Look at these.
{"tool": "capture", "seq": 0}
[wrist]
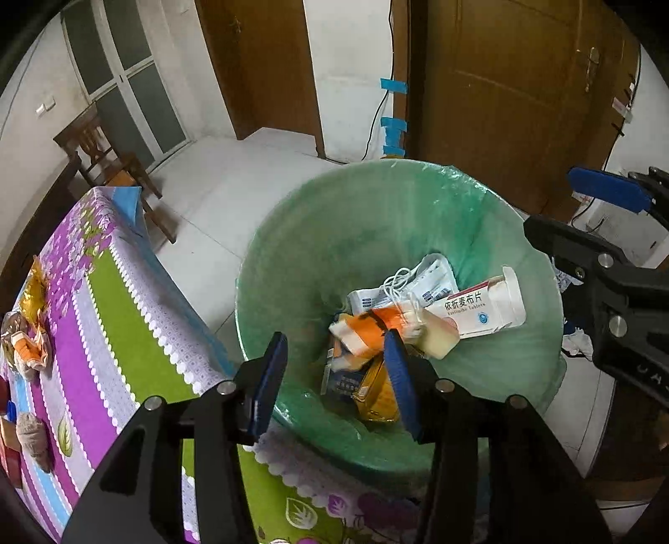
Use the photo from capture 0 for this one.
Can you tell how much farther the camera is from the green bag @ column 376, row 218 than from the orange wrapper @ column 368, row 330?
Approximately 4.4 cm.
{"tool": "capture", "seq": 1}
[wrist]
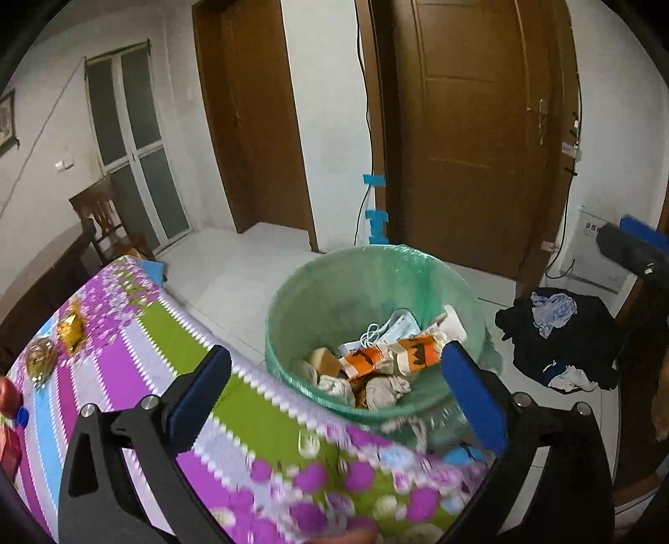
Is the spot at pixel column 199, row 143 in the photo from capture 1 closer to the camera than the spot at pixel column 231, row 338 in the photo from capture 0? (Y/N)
N.
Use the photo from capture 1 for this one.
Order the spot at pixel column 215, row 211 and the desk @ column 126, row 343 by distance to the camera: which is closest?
The desk @ column 126, row 343.
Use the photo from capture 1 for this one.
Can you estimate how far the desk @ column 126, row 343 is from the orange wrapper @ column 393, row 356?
Approximately 36.0 cm.
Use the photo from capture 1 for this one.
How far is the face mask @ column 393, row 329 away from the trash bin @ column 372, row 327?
Approximately 3.9 cm.
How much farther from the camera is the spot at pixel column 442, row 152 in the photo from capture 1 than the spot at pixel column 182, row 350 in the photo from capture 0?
102.0 cm.
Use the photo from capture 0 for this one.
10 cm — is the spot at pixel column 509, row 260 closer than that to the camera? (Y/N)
N.
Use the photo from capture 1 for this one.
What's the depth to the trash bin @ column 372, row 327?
Approximately 43.1 cm.
